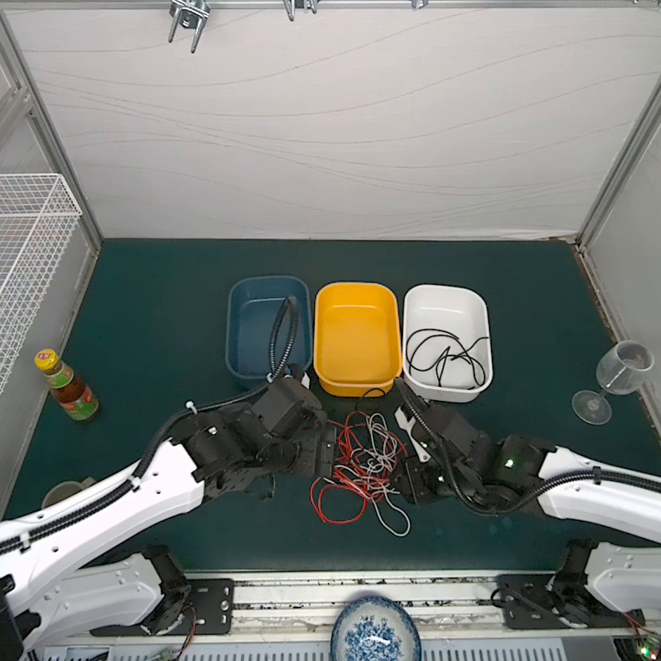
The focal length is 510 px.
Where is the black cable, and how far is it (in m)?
(466, 355), 1.033 m
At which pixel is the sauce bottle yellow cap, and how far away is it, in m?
(79, 402), 0.885 m
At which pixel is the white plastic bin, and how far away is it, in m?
(447, 357), 1.009 m
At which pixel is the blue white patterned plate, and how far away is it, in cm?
(376, 645), 71.2 cm
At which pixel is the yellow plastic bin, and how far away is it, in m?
(357, 339), 1.034 m
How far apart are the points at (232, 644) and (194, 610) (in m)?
0.072
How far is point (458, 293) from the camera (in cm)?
109.1
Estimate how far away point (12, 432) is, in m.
0.927
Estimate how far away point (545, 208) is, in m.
1.192
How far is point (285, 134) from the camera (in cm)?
104.1
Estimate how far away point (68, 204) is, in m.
0.796
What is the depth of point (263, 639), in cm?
72.7
